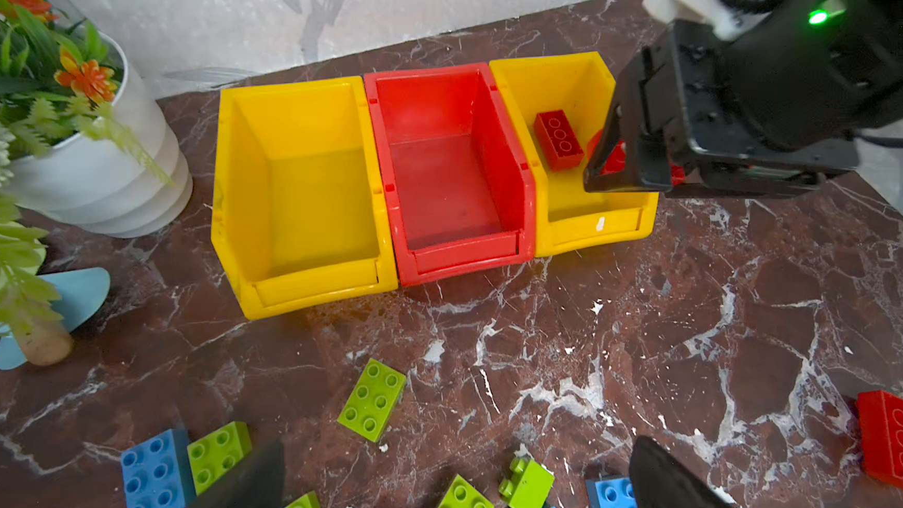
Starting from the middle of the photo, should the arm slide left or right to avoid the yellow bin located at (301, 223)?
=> right
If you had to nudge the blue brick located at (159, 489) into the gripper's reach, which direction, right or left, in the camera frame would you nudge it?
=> right
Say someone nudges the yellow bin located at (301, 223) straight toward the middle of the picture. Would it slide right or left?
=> right
